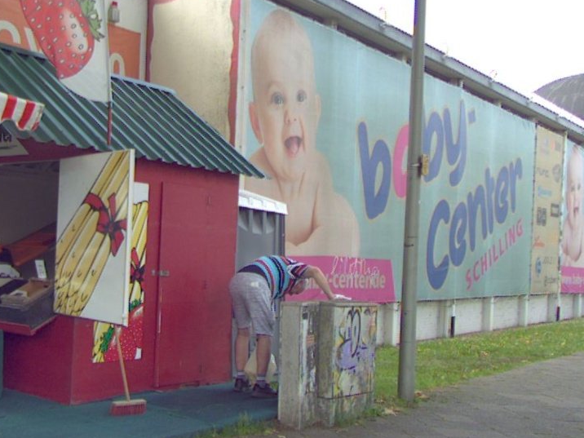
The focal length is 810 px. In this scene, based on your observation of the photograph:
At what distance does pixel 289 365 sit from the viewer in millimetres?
6780

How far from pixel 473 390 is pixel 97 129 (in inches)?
202

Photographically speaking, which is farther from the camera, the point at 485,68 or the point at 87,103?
the point at 485,68

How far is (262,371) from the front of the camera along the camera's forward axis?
7.44 metres

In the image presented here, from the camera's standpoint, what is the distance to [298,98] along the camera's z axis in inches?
683

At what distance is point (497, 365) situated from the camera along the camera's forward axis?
12420 millimetres

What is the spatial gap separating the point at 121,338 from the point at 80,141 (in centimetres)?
168

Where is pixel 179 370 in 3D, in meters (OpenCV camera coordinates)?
(-1.04, 1.36, 7.46)

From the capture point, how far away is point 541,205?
3200cm

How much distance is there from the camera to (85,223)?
6170 mm

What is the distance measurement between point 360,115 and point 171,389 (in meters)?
13.3

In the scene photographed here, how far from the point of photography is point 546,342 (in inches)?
632

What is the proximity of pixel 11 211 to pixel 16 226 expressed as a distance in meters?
0.18

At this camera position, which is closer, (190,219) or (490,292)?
(190,219)

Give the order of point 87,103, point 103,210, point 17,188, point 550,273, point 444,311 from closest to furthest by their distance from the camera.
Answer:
point 103,210 < point 87,103 < point 17,188 < point 444,311 < point 550,273

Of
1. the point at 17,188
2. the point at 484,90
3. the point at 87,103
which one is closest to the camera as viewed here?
the point at 87,103

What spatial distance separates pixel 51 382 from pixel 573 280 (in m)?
32.2

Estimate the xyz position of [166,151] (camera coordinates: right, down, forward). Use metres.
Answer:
(-1.12, -0.58, 7.21)

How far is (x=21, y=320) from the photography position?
6.26m

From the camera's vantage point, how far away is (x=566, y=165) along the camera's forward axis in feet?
114

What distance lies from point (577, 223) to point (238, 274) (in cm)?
3122

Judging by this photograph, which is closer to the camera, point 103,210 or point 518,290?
point 103,210

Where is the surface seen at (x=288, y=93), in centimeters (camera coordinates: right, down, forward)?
(-14, -245, 1705)
